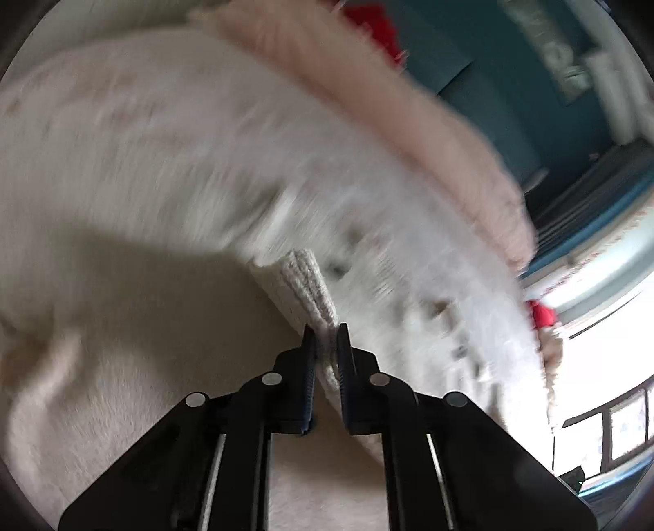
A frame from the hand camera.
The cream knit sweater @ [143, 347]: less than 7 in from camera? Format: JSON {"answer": true}
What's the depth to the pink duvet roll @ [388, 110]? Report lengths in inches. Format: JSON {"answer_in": 21.3}
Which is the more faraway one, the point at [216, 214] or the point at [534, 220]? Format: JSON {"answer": "point at [534, 220]"}
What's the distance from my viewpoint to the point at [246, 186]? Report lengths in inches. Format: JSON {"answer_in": 7.8}
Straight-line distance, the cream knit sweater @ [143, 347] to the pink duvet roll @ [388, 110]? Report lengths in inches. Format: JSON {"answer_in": 26.5}
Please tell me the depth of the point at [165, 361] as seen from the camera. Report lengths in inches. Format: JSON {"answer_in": 4.0}
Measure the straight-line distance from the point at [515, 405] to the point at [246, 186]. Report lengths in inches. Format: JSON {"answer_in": 25.1}
